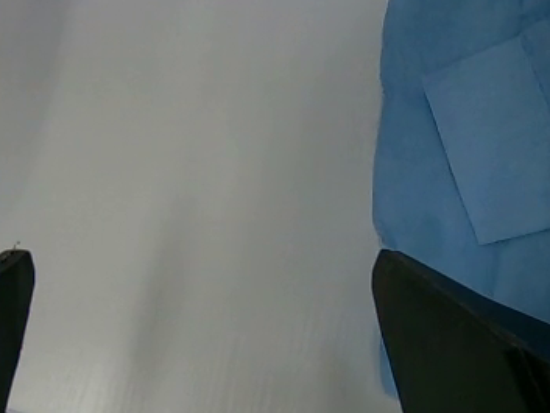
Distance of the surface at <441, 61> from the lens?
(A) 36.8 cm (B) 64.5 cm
A
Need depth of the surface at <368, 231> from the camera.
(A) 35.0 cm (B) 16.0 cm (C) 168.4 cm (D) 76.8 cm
A
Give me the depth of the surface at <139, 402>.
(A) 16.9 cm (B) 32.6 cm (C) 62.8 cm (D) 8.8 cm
B
